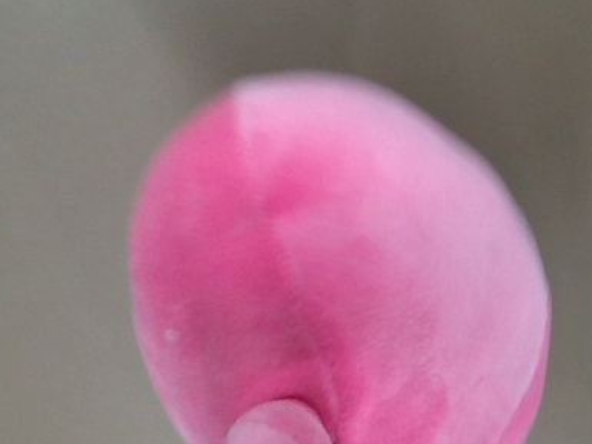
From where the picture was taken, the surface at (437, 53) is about 49.4 centimetres away.
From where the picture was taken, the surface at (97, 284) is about 50.0 centimetres away.
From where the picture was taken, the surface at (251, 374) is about 15.9 centimetres away.
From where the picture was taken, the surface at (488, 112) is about 52.2 centimetres away.
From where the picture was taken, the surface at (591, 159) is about 56.1 centimetres away.
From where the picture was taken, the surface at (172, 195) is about 20.5 centimetres away.
